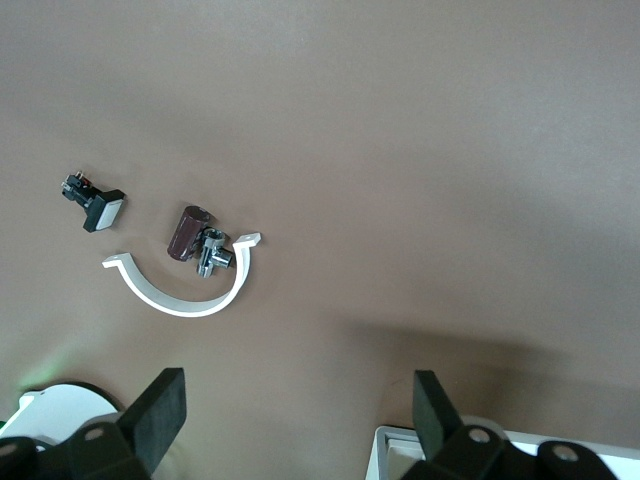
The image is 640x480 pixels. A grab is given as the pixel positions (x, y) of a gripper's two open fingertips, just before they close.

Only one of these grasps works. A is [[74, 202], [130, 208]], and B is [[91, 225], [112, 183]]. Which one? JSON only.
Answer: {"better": "B", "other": "slips"}

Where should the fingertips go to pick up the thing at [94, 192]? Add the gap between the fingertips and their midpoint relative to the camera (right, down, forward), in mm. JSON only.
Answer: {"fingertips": [[91, 172], [109, 238]], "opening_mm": 81, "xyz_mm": [-261, -44, 451]}

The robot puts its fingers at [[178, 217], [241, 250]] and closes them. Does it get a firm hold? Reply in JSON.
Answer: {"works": false, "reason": "blocked"}

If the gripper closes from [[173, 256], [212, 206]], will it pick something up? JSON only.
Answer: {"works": true}

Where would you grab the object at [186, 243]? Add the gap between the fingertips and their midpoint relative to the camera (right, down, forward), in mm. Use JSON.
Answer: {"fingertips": [[187, 266], [218, 209]], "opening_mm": 88, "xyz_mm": [-141, -6, 455]}

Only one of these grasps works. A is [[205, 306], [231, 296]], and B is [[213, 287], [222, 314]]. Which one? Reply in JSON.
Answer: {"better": "B", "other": "too_narrow"}

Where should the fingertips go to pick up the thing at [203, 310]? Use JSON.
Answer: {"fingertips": [[200, 295], [207, 316]]}

